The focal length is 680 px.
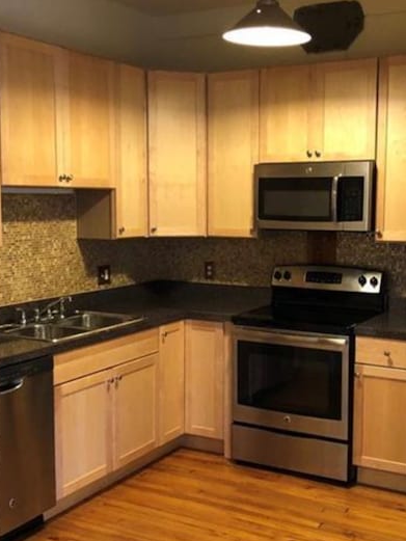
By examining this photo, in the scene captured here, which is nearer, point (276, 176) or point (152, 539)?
point (152, 539)

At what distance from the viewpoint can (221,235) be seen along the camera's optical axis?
13.8 feet

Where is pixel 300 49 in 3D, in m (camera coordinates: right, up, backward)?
(0.61, 1.37, -4.23)

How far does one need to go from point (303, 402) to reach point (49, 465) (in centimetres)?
138

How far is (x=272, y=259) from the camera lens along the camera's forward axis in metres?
4.40

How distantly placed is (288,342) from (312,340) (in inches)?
5.6

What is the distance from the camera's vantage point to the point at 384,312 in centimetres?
390

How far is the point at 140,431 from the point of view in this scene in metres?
3.82

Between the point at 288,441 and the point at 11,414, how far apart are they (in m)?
1.57

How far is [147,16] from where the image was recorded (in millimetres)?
4666

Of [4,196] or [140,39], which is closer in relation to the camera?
[4,196]

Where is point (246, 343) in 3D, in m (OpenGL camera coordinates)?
(0.25, -0.41, -3.86)

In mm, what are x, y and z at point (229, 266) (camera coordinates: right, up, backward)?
(182, 28, -4575)

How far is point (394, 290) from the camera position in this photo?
4.02 metres

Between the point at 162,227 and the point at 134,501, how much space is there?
1599mm

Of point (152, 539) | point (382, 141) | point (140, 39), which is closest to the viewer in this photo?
point (152, 539)

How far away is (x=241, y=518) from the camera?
332cm

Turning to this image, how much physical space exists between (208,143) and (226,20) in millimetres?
905

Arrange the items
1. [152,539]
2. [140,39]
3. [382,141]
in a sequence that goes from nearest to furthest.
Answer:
[152,539] → [382,141] → [140,39]

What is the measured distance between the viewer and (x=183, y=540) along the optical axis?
10.2 feet

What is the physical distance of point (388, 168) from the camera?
12.1 feet

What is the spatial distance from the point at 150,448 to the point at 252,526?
89cm

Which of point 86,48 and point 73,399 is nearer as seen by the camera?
point 73,399
